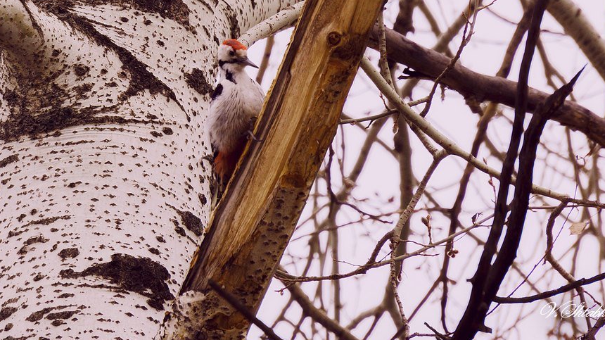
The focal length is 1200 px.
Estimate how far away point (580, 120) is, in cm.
172.3
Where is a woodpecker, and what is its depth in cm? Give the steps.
Location: (231, 110)
Edges: (217, 198), (240, 42)
Apparent size = √((240 - 217)² + (198 - 42)²) = 158 px
Physical size ≈ 20.0 cm
Distance from the camera = focal length × physical size / apparent size = 1200 × 20.0 / 158 = 151.9 cm
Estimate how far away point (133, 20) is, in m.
1.147
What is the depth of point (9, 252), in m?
1.052
